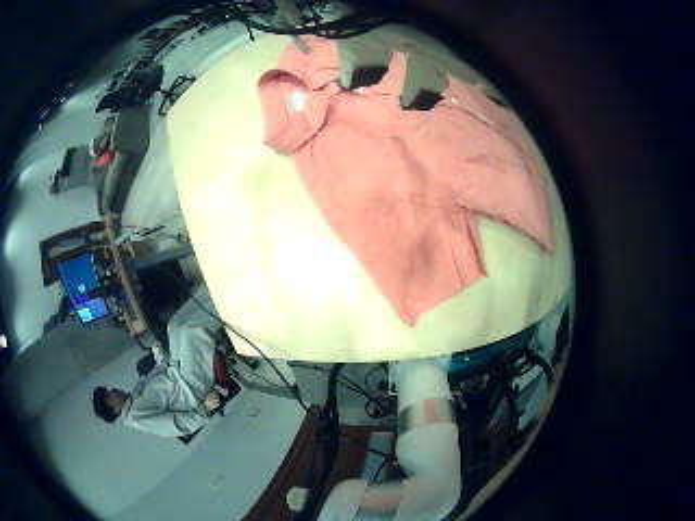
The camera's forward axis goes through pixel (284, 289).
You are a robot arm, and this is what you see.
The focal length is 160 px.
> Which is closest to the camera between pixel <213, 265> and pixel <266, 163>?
Pixel <266, 163>
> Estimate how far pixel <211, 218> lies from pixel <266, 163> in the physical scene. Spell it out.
One hundred fifty-three millimetres
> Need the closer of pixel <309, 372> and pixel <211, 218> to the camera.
Pixel <211, 218>
